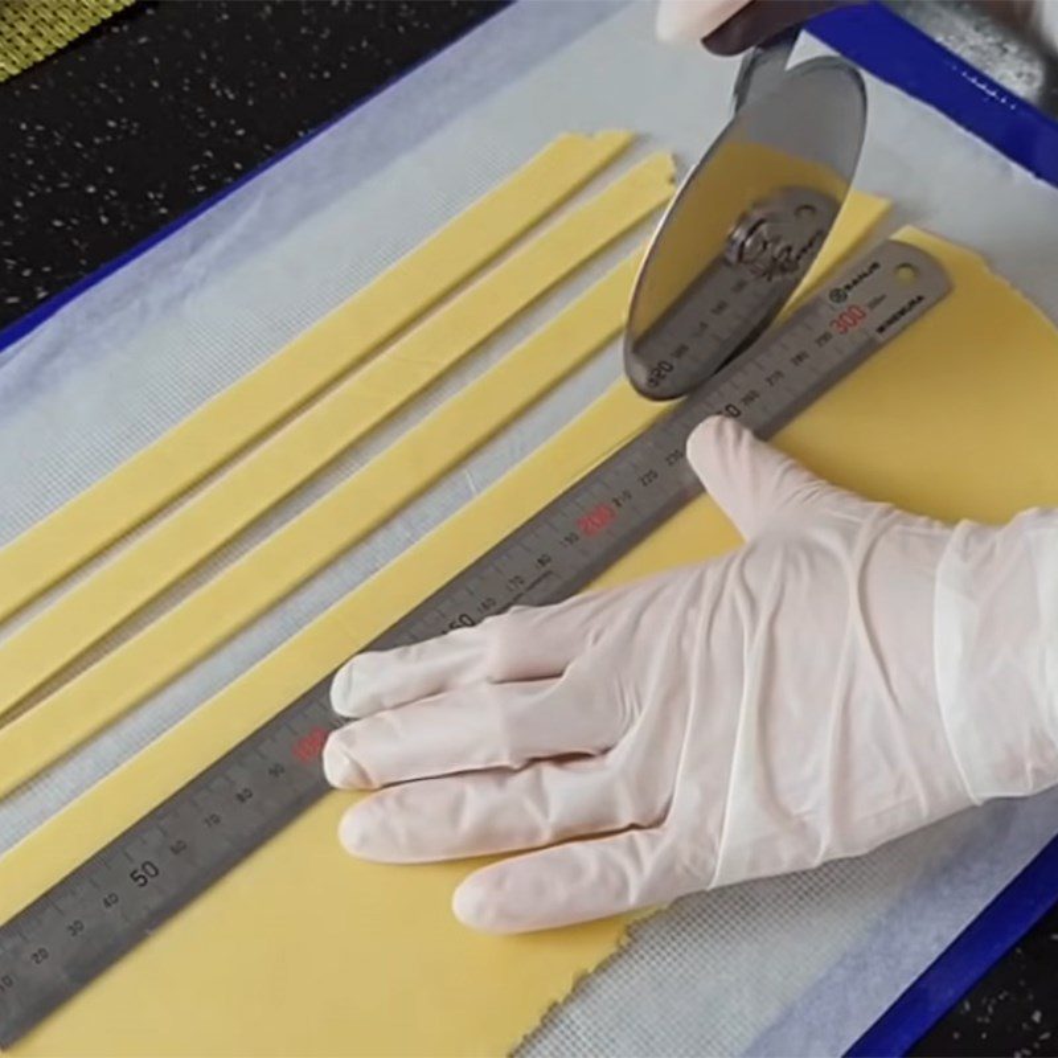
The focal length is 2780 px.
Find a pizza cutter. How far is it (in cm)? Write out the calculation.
Position in the image: (746, 218)
Endpoints: (648, 396), (833, 60)
Apparent size = sqrt((833 - 648)**2 + (396 - 60)**2) = 384 px
Real size ~ 10.3 cm
Distance from the camera = focal length * real size / apparent size = 2780 * 10.3 / 384 = 74.6 cm
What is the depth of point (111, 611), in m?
0.738
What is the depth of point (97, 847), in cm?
70.1
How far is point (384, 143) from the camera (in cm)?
82.8
